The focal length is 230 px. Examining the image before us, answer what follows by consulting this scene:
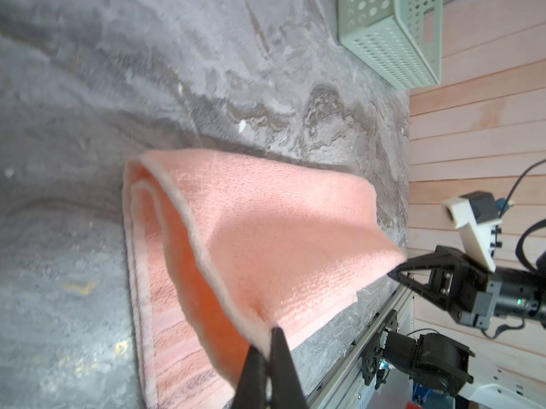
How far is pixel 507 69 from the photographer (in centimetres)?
57.4

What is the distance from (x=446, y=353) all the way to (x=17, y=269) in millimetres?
604

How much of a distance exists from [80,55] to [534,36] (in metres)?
0.857

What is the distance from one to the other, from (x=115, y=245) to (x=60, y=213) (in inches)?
1.30

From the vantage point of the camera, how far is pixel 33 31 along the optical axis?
11.9 cm

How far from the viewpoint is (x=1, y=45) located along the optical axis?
0.111 metres

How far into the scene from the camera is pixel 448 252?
0.320 metres

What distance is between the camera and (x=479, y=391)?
395 mm

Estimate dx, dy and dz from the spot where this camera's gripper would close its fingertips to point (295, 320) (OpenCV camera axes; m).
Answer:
(0.014, 0.000, 0.018)

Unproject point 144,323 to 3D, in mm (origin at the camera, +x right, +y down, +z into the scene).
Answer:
(-91, 79, 159)

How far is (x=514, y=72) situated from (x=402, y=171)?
317mm

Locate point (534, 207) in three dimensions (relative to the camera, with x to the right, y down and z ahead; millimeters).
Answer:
(635, 7, 570)

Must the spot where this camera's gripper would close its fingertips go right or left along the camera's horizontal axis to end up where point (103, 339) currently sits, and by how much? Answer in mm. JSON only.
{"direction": "left", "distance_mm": 105}

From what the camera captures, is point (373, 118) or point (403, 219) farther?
point (403, 219)

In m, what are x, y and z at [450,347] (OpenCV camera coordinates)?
(0.340, 0.256, 0.440)

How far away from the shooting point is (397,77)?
48.5cm

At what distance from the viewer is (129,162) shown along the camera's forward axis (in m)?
0.150

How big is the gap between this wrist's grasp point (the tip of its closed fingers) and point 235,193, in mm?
96

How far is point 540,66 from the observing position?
1.777 ft

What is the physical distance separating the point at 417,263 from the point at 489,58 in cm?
60.7

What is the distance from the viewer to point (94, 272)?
0.454 ft

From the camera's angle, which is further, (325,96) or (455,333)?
(455,333)

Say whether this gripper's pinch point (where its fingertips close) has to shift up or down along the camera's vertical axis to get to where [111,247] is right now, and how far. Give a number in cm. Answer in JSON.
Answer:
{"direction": "up", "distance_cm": 2.7}

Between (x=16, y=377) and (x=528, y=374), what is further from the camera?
(x=528, y=374)

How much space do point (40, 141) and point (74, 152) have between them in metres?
0.014

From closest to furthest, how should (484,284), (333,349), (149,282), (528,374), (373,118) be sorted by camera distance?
1. (149,282)
2. (484,284)
3. (333,349)
4. (373,118)
5. (528,374)

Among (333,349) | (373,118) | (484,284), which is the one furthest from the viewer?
(373,118)
